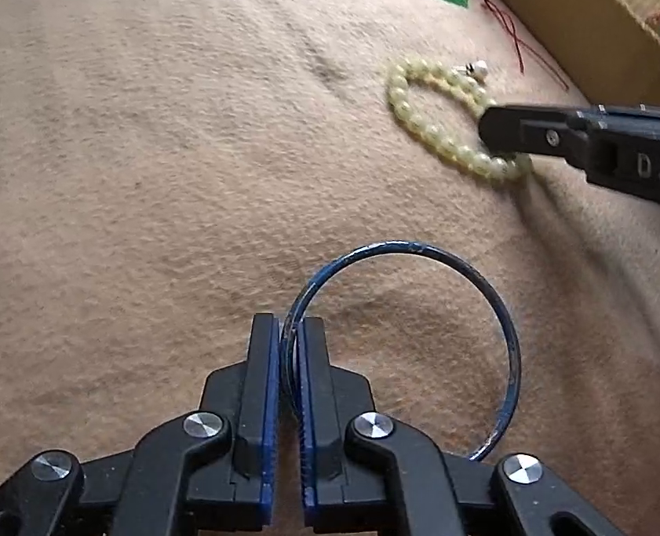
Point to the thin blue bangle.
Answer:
(472, 277)

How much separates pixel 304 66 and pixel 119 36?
7.6cm

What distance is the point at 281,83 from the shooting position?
17.6cm

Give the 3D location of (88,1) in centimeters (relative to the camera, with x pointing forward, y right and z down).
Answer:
(16.4, -10.2, -11.2)

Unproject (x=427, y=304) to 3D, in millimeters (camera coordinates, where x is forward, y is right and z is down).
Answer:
(156, 32, 12)

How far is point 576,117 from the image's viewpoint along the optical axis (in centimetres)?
14.9

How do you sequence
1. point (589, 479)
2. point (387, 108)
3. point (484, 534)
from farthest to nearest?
point (387, 108)
point (589, 479)
point (484, 534)

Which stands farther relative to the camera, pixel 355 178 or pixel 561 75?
pixel 561 75

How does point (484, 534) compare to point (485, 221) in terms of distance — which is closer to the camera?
point (484, 534)

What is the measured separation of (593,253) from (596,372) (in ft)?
0.182

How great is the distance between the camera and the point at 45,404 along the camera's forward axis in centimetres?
10.6

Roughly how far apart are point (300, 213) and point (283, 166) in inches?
0.71

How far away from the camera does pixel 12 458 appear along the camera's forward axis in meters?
0.097

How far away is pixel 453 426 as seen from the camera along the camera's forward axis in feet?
0.462

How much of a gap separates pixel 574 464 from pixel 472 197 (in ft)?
0.360

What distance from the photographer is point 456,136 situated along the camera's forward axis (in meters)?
0.193

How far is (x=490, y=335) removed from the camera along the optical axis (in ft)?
0.520

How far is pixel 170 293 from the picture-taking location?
0.130 meters
